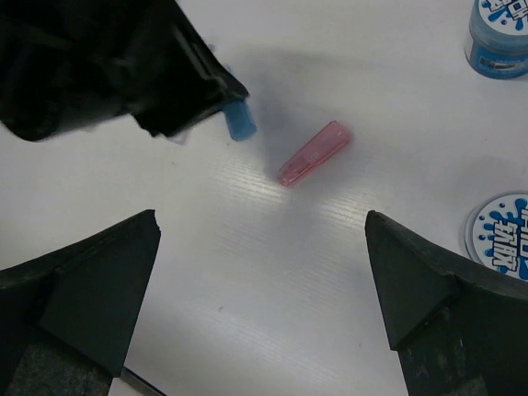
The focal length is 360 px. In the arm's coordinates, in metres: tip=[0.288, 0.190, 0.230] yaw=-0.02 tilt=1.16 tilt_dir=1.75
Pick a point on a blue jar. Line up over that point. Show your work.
Blue jar: pixel (515, 24)
Going straight down, the gripper lands at: (360, 244)
Offset right in the picture ≈ 0.132 m
Offset up in the picture ≈ 0.150 m
Picture right, in the arm's axes = (cos(yaw), sin(yaw)) = (cos(-0.02), sin(-0.02)) = (1.000, -0.020)
Picture up, in the arm's axes = (-sin(yaw), cos(yaw)) = (0.020, 1.000)
Move = offset right · picture right + offset up · picture up = 0.132 · (1.000, -0.020) + 0.150 · (0.020, 1.000) = (0.135, 0.147) m
Goal = tip + move = (0.288, 0.190) + (0.135, 0.147) = (0.423, 0.337) m
Length of the move = √(0.135² + 0.147²) = 0.200 m
Already lined up (within 0.02 m)? 0.200 ≥ 0.02, so no
